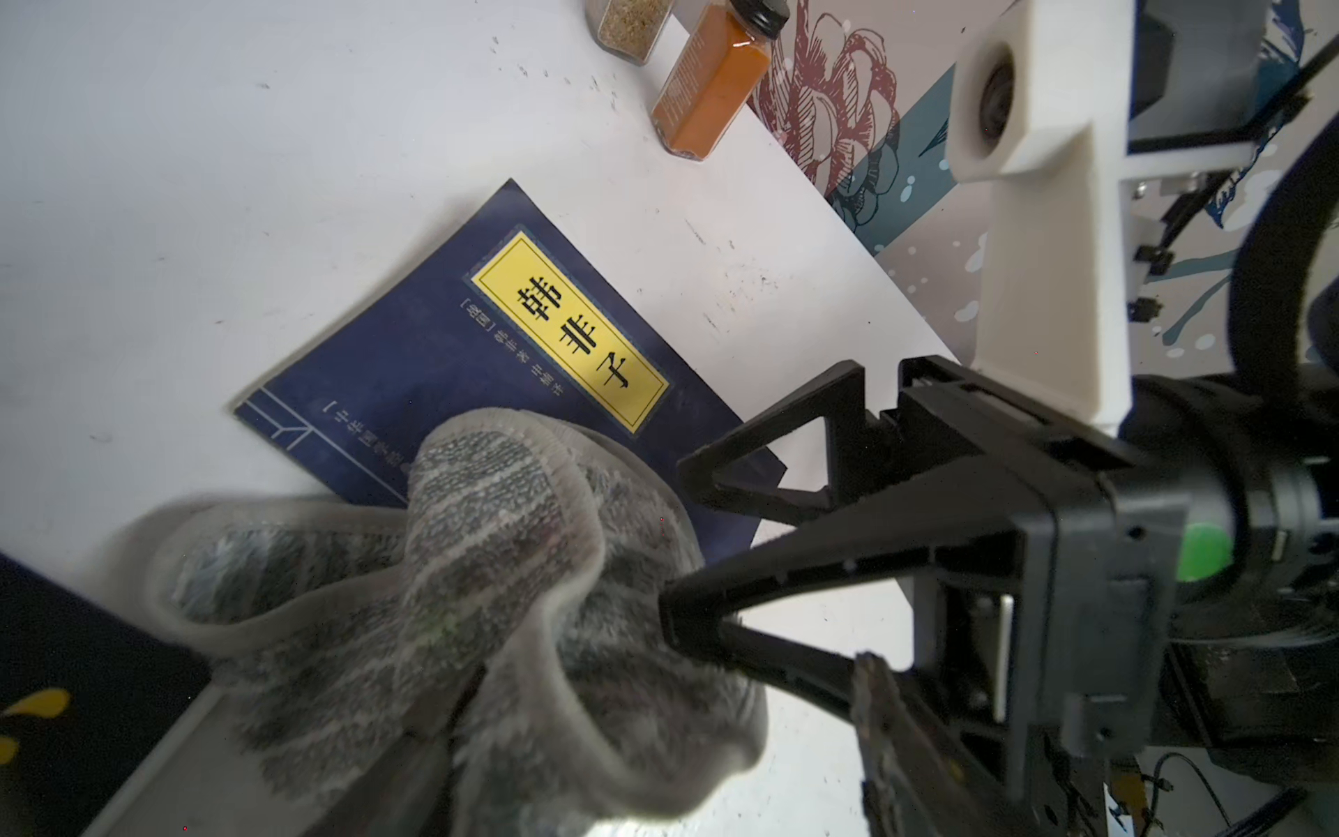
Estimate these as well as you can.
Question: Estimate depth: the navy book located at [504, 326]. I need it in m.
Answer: 0.197

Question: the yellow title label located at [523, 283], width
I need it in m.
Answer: 0.030

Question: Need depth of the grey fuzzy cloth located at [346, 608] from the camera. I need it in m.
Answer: 0.137

